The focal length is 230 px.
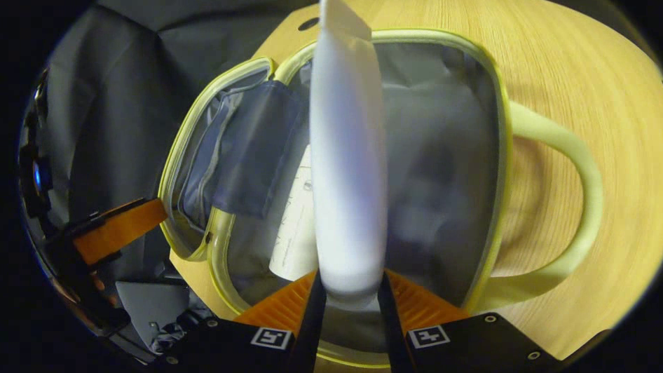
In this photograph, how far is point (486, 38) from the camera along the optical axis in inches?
6.61

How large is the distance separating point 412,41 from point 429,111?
0.267 feet

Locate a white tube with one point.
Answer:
(348, 162)

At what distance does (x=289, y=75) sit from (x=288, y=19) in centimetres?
39.4

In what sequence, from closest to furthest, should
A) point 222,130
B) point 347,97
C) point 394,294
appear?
point 347,97 → point 394,294 → point 222,130

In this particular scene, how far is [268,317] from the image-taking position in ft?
0.280

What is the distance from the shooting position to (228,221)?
0.200m

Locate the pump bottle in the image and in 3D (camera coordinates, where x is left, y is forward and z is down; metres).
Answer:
(294, 224), at (0.031, 0.183, 0.035)

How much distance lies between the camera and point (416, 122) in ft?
0.662

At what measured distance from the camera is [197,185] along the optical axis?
30.8cm

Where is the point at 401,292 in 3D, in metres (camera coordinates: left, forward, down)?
(-0.038, 0.108, 0.067)

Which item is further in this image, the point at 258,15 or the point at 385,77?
the point at 258,15

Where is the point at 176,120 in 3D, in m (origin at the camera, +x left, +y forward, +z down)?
(0.531, 0.597, -0.242)

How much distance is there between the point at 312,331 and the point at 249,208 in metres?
0.158

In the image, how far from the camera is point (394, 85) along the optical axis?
21.8cm

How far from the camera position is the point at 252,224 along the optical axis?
0.219 metres

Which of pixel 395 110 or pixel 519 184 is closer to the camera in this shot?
pixel 519 184

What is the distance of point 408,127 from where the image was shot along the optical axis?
0.206 m

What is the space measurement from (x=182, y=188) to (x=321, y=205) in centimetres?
34.7
